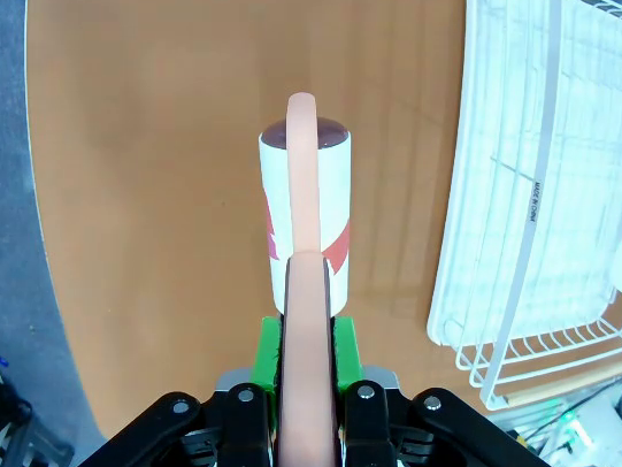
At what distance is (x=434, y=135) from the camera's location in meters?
0.390

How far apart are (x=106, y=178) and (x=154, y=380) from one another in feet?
0.786

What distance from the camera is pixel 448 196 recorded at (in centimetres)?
41.6

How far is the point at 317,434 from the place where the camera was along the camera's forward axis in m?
0.096

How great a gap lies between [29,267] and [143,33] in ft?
3.547

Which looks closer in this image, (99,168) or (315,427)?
(315,427)

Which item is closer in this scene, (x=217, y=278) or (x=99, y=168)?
(x=99, y=168)

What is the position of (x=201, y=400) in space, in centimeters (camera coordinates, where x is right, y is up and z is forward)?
(-13.1, -20.1, 46.3)

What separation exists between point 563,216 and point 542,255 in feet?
0.185

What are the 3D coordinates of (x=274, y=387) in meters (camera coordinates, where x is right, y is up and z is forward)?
(-0.010, -0.042, 0.110)

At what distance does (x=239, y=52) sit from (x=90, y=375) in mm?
395

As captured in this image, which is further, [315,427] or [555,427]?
[555,427]

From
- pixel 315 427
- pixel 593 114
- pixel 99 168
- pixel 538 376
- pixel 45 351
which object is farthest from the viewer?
pixel 45 351

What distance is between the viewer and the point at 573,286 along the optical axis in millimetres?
496

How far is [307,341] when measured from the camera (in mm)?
123

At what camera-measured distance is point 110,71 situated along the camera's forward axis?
0.321 m

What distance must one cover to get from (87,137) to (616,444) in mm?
1074

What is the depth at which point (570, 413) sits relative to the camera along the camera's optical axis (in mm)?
772

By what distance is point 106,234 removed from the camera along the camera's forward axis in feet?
1.229

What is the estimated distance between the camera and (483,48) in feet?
1.182

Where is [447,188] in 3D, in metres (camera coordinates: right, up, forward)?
(0.141, 0.047, 0.413)

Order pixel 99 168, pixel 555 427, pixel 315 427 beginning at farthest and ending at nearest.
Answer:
1. pixel 555 427
2. pixel 99 168
3. pixel 315 427

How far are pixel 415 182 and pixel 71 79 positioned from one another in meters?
0.344
